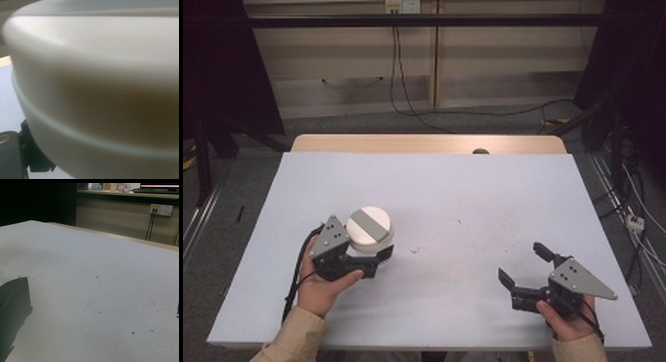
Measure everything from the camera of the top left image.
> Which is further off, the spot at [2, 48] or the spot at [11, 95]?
spot at [2, 48]
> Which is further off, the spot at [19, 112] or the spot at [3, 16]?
spot at [3, 16]
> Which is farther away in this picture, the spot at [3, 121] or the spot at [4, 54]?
spot at [4, 54]
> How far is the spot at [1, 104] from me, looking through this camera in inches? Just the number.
10.5
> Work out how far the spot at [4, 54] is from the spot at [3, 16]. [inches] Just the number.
11.5
